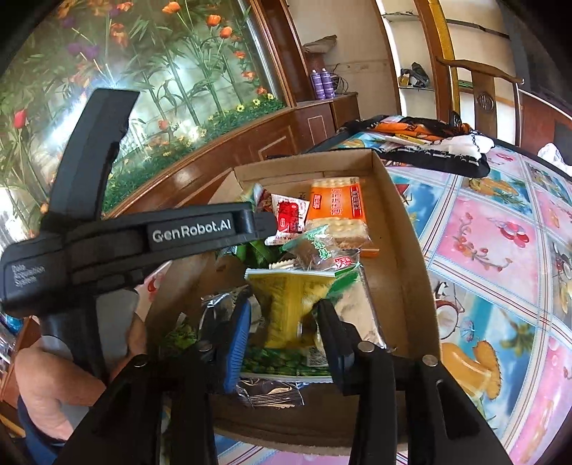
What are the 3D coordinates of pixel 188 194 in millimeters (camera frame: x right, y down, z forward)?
(-417, -232, 898)

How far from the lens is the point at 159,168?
798 millimetres

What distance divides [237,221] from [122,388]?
0.280 feet

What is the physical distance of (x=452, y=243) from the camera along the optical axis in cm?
16.6

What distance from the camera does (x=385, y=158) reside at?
1.006ft

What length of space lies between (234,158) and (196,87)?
0.436 m

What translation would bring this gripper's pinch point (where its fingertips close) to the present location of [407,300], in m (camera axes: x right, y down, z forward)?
(0.088, 0.001, 0.005)

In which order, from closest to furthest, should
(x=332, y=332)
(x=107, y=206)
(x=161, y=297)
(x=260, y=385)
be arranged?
(x=332, y=332)
(x=260, y=385)
(x=161, y=297)
(x=107, y=206)

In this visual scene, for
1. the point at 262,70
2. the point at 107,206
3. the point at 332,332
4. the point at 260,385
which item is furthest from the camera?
the point at 262,70

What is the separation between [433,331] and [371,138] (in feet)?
1.350

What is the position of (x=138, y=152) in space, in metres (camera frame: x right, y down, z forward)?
(-0.610, -0.397, 0.719)

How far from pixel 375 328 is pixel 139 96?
3.583 ft

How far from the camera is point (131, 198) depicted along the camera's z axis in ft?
2.347

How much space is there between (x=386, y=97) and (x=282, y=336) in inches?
66.87

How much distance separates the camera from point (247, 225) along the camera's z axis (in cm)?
9.9

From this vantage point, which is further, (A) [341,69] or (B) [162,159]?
(A) [341,69]

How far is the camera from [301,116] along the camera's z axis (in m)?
1.180

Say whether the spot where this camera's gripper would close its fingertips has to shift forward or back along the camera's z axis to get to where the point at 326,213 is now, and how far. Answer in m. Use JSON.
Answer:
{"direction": "forward", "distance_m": 0.070}

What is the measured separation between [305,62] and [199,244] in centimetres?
158.9

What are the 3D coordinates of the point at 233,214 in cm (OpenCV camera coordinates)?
(-2.2, -1.5, 9.6)

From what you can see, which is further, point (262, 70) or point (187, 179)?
point (262, 70)

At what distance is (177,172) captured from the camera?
822mm

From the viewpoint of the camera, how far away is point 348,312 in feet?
0.405

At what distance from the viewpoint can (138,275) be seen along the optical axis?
67 mm

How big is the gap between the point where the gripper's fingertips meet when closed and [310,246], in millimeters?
43

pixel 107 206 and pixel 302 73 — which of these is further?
pixel 302 73

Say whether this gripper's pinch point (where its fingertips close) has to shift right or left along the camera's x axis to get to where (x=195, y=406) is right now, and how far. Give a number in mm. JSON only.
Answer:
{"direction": "left", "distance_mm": 26}
